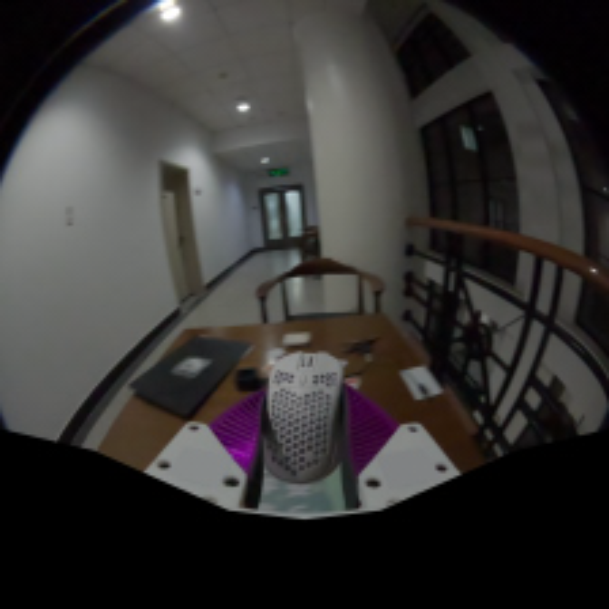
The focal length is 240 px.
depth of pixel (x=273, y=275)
I'd estimate 458.4cm.
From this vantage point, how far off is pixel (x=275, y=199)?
Its depth is about 653.2cm.
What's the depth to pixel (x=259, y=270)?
Looks like 517.7cm.
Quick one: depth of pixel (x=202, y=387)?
47.6cm or so.
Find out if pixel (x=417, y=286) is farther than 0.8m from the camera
yes
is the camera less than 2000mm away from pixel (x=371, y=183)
yes
